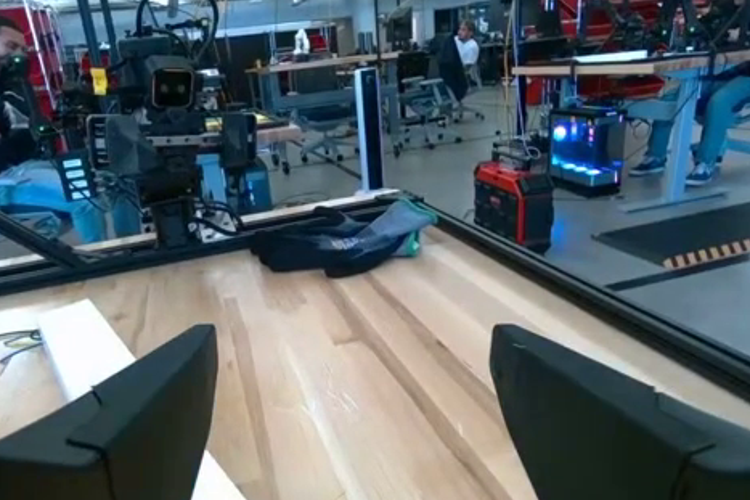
Straight-line range from the fingertips to the white strip at (89, 338): 41.2cm.
